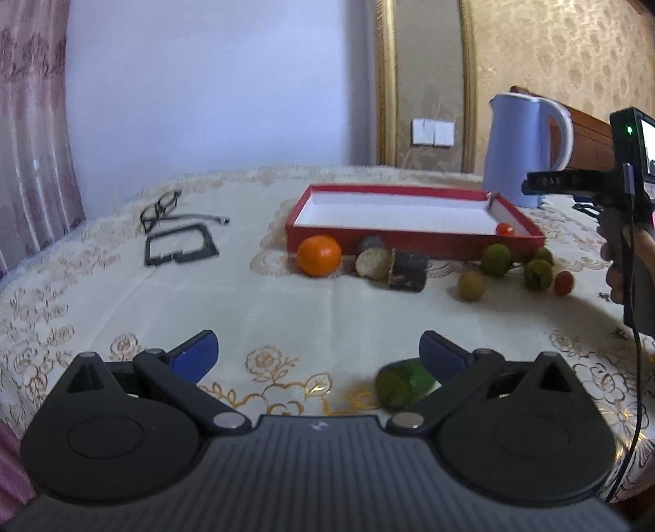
> How much distance separates the camera from point (187, 202)?
Approximately 55.0 centimeters
> Depth to point (550, 247), please.
Approximately 34.1 centimeters
> Please report the distance between the lens and point (73, 309).
Approximately 23.5 centimeters
> Find the depth of point (92, 301).
Approximately 25.0 centimeters
> Range to point (396, 273)?
Approximately 26.1 centimeters
> which is deeper point (533, 381) or point (301, 330)
Point (301, 330)
